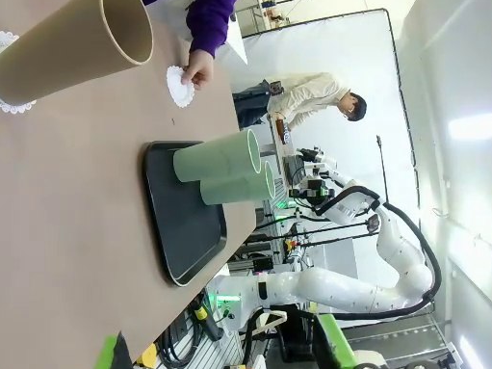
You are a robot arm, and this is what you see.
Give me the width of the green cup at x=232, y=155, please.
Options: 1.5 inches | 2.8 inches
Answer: 2.8 inches
